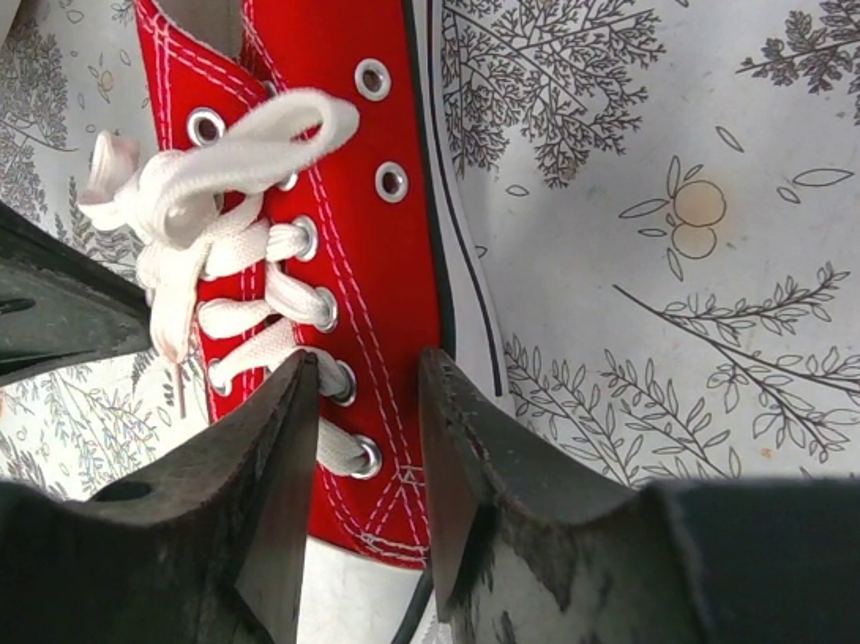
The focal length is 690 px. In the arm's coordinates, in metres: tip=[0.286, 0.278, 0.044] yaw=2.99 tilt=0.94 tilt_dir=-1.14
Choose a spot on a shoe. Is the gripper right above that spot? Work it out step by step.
Shoe: at (292, 212)
Spot straight below the gripper: (367, 363)
Error right in the image ≈ -0.012 m
Error up in the image ≈ 0.033 m
Image right, in the arm's axes = (cos(yaw), sin(yaw)) = (cos(2.99), sin(2.99)) = (-0.989, 0.151)
Image up, in the arm's axes = (-sin(yaw), cos(yaw)) = (-0.151, -0.989)
Move = error right × image right + error up × image up = -0.012 × (-0.989, 0.151) + 0.033 × (-0.151, -0.989) = (0.007, -0.034) m
Target = tip + move = (0.286, 0.278) + (0.007, -0.034) = (0.293, 0.244) m
Distance to move = √(0.007² + (-0.034)²) = 0.035 m
Lined up (within 0.02 m)? 0.035 ≥ 0.02, so no
